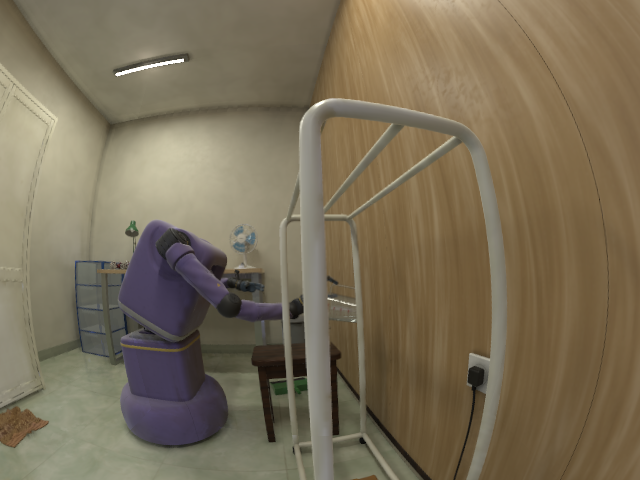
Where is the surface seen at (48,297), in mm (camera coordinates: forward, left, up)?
(1207, 2392, -507)

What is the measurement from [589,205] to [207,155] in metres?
2.75

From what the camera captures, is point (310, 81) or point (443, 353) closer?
point (443, 353)

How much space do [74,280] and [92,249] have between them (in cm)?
43.0

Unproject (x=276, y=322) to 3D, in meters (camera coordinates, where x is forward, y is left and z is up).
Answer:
(2.234, 0.409, -0.775)

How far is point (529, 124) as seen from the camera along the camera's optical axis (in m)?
0.29

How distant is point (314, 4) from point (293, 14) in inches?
7.09

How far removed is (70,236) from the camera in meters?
1.59

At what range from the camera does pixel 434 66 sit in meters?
0.52

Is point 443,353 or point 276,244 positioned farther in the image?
point 276,244

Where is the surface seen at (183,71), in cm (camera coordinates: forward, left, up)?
(171.1, 127.5, 157.3)

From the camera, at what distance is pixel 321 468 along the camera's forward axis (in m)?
0.20

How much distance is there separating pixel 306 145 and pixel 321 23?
77.58 inches

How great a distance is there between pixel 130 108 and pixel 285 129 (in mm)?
1879

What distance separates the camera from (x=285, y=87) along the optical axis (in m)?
2.21

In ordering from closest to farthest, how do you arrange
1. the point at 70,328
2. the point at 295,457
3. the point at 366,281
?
the point at 295,457 < the point at 366,281 < the point at 70,328

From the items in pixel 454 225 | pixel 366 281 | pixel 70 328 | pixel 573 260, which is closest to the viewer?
pixel 573 260

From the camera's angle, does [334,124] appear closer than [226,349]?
Yes

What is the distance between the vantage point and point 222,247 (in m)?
2.23

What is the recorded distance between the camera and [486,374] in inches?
15.42

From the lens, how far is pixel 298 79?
82.72 inches

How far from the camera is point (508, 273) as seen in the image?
37.8 centimetres

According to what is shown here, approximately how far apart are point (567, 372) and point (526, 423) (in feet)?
0.47
